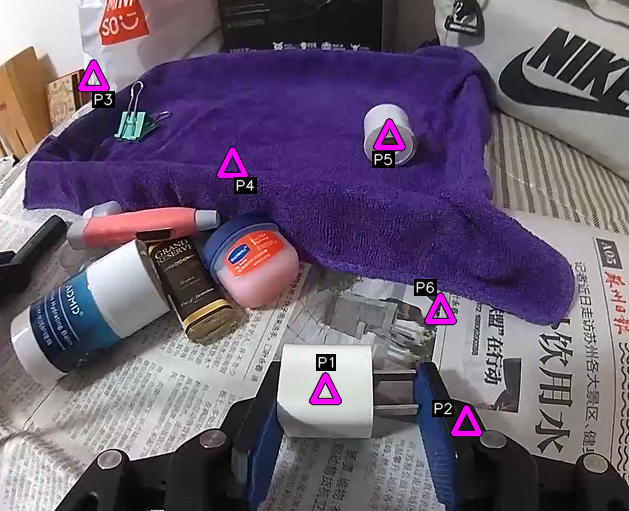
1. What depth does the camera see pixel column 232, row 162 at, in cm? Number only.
22.2
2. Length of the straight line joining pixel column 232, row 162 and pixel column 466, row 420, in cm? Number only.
20.1
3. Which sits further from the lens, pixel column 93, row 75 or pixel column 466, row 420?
pixel column 93, row 75
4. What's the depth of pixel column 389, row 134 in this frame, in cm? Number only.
18.6
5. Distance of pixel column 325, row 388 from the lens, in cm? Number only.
9.8
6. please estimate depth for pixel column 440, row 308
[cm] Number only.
13.9
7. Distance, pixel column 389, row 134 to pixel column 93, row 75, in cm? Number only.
49.8
